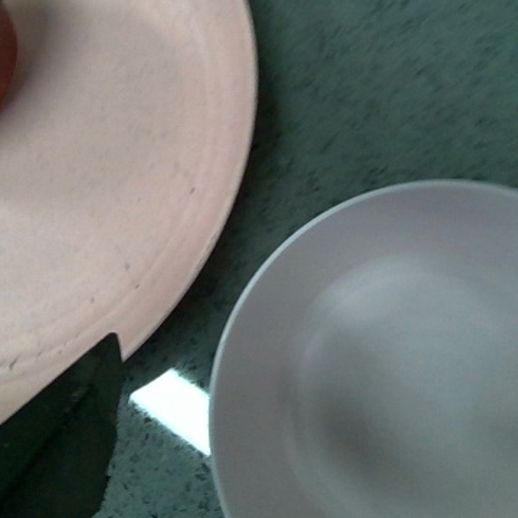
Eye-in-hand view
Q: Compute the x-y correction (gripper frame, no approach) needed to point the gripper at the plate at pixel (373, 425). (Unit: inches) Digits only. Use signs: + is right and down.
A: (1.0, 3.1)
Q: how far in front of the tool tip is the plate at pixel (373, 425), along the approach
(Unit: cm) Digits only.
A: 5.0
